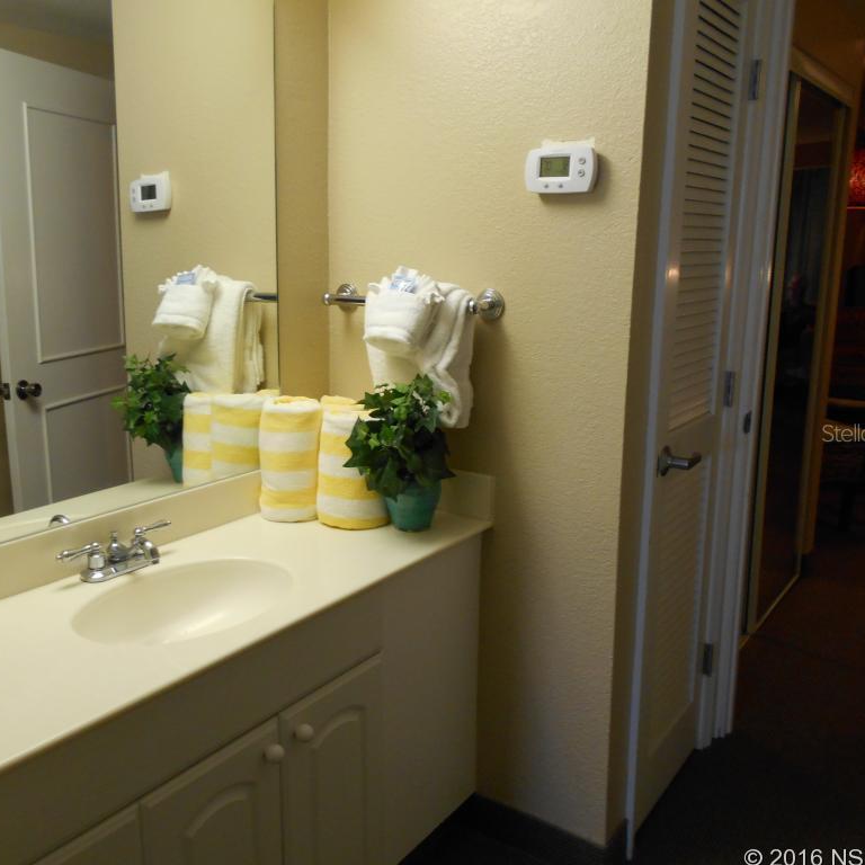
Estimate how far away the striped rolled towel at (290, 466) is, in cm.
210.9
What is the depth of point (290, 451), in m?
2.038
